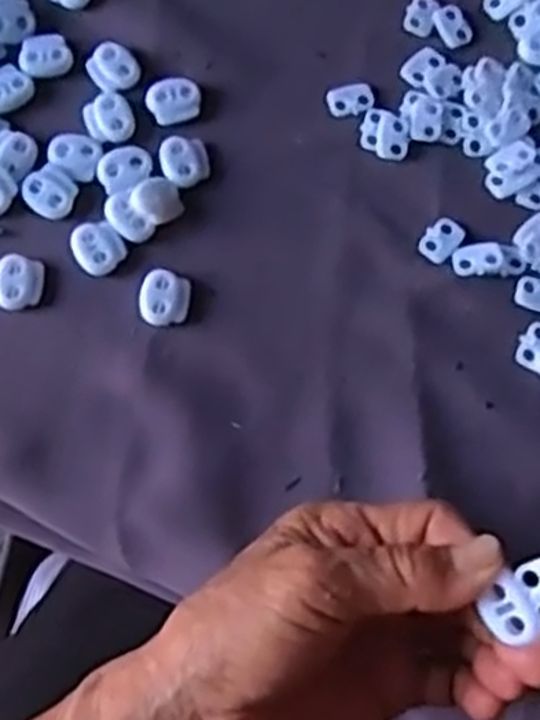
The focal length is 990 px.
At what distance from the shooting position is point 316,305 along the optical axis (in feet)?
1.293

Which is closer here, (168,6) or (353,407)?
(353,407)

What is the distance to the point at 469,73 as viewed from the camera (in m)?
0.424

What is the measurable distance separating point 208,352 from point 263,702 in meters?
0.144

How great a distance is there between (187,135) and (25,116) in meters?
0.068

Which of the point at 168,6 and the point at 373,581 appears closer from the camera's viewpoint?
the point at 373,581

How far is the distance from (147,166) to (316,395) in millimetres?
115

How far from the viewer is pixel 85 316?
1.266ft

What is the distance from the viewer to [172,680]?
28.5cm

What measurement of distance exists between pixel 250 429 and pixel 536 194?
15.1cm

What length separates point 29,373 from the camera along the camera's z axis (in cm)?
37.5

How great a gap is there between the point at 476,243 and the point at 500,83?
73 mm

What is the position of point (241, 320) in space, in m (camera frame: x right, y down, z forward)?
(-0.012, -0.015, 0.390)

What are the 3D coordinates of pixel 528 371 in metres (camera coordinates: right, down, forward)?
(0.098, 0.004, 0.393)

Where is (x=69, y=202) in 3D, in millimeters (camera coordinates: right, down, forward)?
(-81, -63, 394)

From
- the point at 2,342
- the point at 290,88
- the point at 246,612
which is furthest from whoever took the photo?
the point at 290,88

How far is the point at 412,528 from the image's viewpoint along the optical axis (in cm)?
31.8

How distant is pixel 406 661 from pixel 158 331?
15.1 cm

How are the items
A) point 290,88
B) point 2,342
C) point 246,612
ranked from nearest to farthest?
point 246,612 < point 2,342 < point 290,88

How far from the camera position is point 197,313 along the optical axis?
0.389 m

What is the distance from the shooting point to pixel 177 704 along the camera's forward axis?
0.932 feet

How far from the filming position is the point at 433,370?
39.0 cm

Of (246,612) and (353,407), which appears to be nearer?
(246,612)
